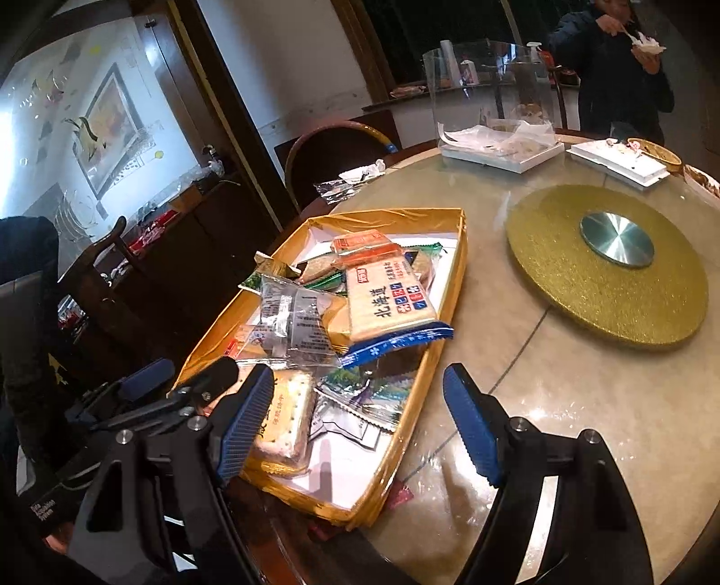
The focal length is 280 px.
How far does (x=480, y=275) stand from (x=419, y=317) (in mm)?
174

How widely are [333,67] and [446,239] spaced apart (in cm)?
149.1

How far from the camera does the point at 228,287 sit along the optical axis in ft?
3.828

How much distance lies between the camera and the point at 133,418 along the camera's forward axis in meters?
0.088

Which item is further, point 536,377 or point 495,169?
point 495,169

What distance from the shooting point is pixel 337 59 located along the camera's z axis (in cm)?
110.5

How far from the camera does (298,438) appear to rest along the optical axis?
0.164m

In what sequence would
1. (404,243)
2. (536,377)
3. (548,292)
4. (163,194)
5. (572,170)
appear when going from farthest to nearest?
1. (163,194)
2. (572,170)
3. (404,243)
4. (548,292)
5. (536,377)

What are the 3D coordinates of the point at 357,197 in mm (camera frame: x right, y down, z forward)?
(0, -212, 562)

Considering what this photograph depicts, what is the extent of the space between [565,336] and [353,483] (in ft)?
0.739

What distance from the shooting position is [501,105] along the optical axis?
15.95 inches

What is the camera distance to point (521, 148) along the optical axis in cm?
40.8

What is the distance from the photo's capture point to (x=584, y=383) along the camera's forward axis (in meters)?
0.170

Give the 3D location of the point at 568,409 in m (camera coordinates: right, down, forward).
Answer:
(0.173, 0.092, 0.164)

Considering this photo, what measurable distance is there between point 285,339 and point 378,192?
446 millimetres

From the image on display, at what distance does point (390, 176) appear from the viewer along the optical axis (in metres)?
0.596

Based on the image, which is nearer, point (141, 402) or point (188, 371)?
point (141, 402)

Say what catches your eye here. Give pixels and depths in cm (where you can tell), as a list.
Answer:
- gold turntable [608, 270]
- gold-rimmed tray [454, 279]: 23.0 cm
- clear cover [487, 85]
- yellow cracker pack [283, 419]: 16.9 cm
- clear printed bag [296, 316]
